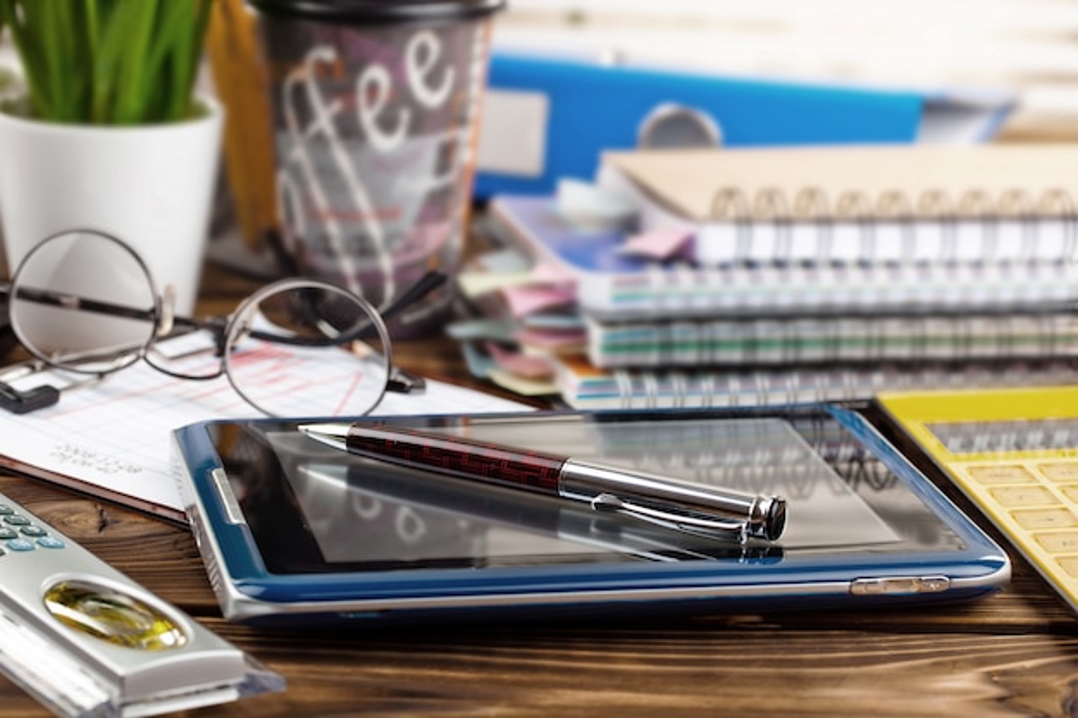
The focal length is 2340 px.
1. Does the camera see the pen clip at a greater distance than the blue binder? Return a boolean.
False
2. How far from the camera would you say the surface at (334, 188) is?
0.818 metres
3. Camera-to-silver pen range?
0.633 metres
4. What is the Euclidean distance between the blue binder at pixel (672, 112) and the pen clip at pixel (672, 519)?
0.413 metres
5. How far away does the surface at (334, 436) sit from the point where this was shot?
0.659 metres
